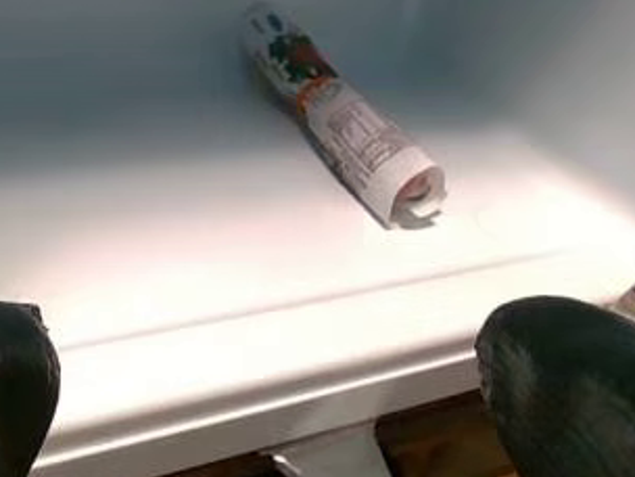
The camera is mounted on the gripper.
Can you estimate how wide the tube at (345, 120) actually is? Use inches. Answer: approximately 1.3 in
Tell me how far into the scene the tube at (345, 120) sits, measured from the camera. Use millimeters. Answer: approximately 363 mm
